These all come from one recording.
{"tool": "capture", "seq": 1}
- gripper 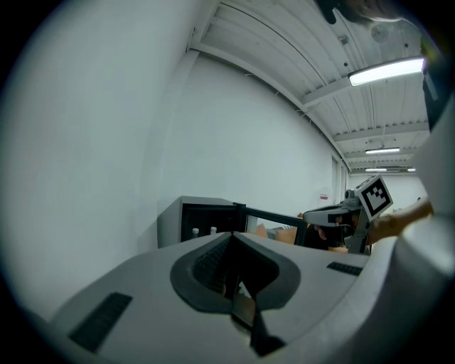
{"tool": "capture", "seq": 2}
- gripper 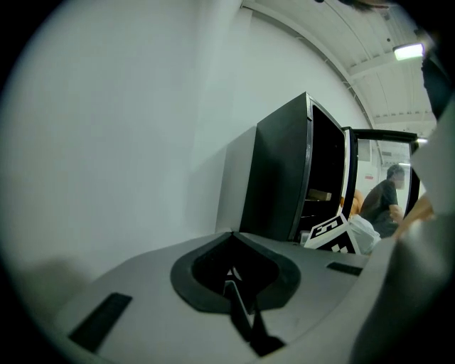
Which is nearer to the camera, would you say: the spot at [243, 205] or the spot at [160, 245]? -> The spot at [160, 245].
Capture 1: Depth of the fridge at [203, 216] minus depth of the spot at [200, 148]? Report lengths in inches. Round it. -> -11in.
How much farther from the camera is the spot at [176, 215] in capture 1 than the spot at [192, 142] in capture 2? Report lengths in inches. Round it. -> 15in.
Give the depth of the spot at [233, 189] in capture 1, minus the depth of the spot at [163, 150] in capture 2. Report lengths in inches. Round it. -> 25in.
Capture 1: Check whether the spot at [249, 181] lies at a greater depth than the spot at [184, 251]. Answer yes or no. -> Yes.
